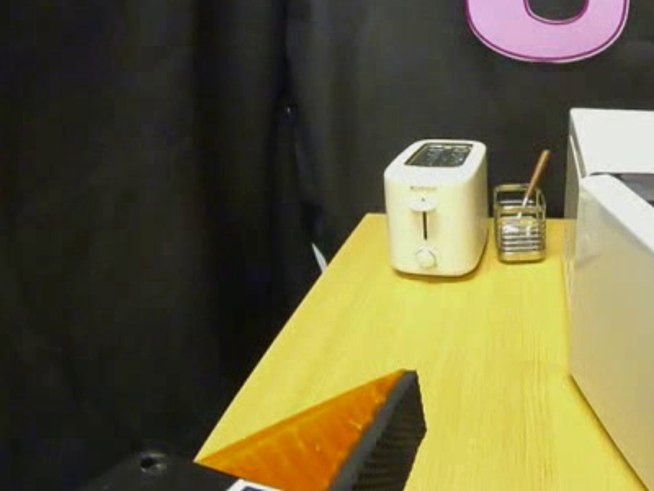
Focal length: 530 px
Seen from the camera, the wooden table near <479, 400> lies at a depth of 0.461 m.
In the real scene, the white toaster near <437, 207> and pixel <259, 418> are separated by 0.347 m, point to point.
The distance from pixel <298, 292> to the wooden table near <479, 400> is 0.580 m.
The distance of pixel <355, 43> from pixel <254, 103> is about 0.203 m.
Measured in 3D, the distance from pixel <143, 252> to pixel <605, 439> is 0.603 m.
